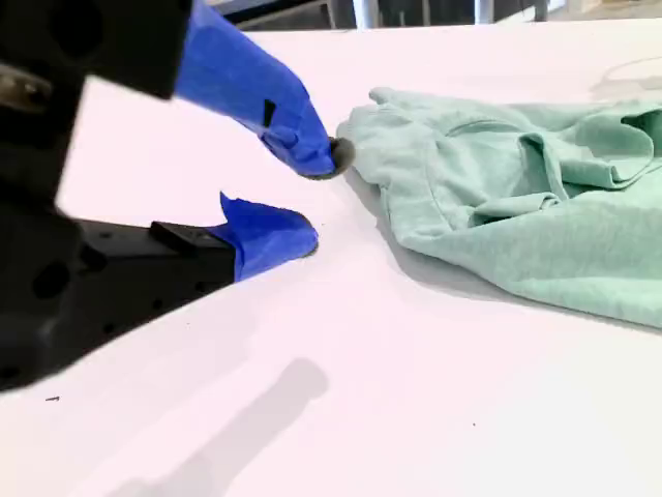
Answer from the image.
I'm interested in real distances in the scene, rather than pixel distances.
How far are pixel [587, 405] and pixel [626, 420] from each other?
approx. 0.9 cm
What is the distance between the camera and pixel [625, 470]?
approx. 10.3 cm
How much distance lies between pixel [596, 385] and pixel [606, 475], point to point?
approx. 2.6 cm
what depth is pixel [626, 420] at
approx. 11.3 cm
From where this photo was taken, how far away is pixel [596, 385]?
approx. 12.3 cm
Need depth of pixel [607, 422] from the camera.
approx. 11.3 cm
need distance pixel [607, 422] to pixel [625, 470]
approx. 1.3 cm
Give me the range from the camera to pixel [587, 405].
approx. 11.8 cm
